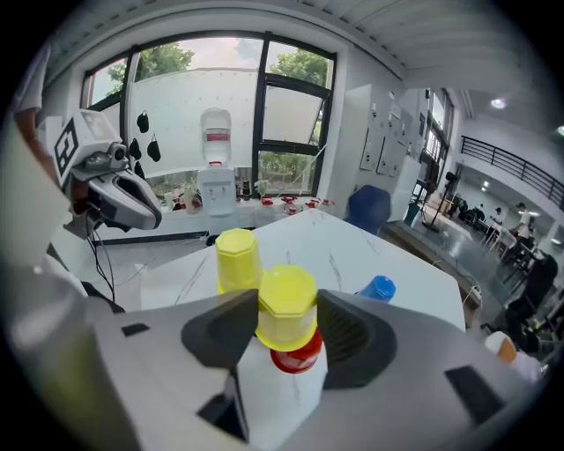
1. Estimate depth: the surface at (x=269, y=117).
53.7 inches
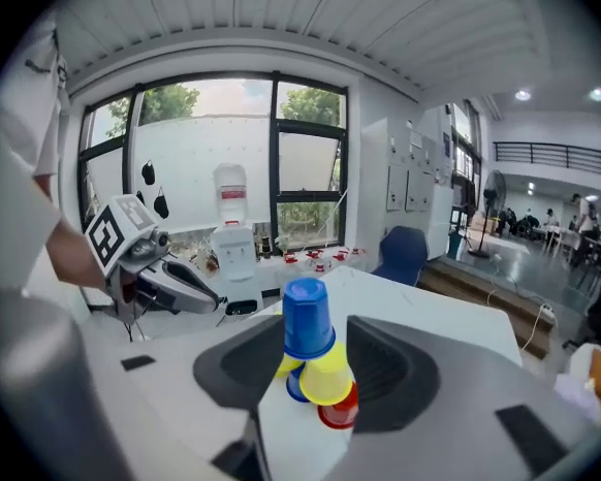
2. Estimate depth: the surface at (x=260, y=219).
69.9 inches
